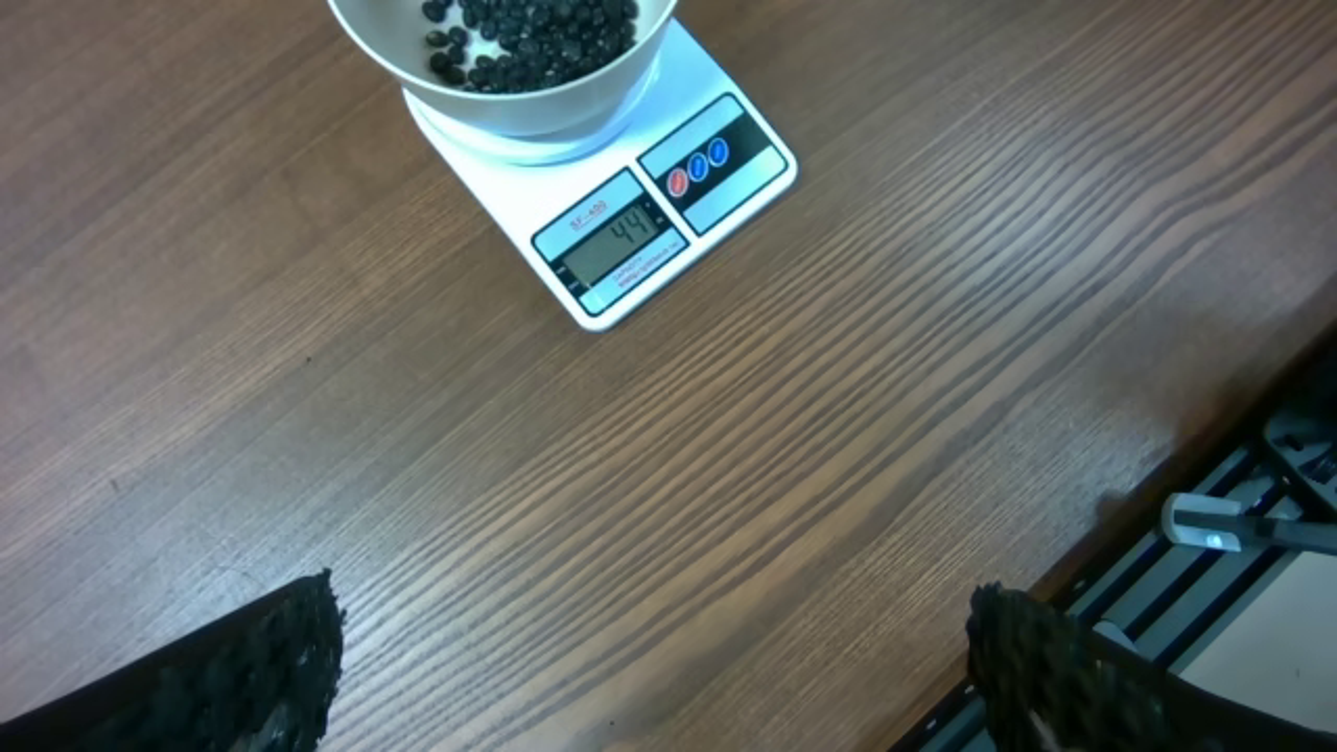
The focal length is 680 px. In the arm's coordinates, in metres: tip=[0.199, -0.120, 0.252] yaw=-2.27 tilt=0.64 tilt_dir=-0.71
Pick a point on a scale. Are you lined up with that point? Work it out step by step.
Scale: pixel (615, 199)
Where the gripper would land if lowered straight down: (665, 534)
Gap right in the picture: about -0.029 m
Gap up in the picture: about 0.176 m
Picture right, in the arm's axes = (cos(yaw), sin(yaw)) = (cos(-2.27), sin(-2.27)) = (-0.644, -0.765)
Picture up, in the arm's axes = (-sin(yaw), cos(yaw)) = (0.765, -0.644)
Move = gap right * picture right + gap up * picture up = -0.029 * (-0.644, -0.765) + 0.176 * (0.765, -0.644) = (0.153, -0.091) m
Goal = tip + move = (0.199, -0.120) + (0.153, -0.091) = (0.352, -0.211) m
Length of the move = sqrt(0.153^2 + (-0.091)^2) = 0.178 m
Lined up (within 0.02 m)? 0.178 >= 0.02, so no
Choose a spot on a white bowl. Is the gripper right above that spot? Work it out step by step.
White bowl: pixel (397, 32)
Where the gripper would land if lowered straight down: (665, 534)
Gap right in the picture: about -0.138 m
Gap up in the picture: about 0.248 m
Picture right, in the arm's axes = (cos(yaw), sin(yaw)) = (cos(-2.27), sin(-2.27)) = (-0.644, -0.765)
Picture up, in the arm's axes = (-sin(yaw), cos(yaw)) = (0.765, -0.644)
Move = gap right * picture right + gap up * picture up = -0.138 * (-0.644, -0.765) + 0.248 * (0.765, -0.644) = (0.279, -0.054) m
Goal = tip + move = (0.199, -0.120) + (0.279, -0.054) = (0.478, -0.174) m
Length of the move = sqrt(0.279^2 + (-0.054)^2) = 0.284 m
Lined up (within 0.02 m)? 0.284 >= 0.02, so no
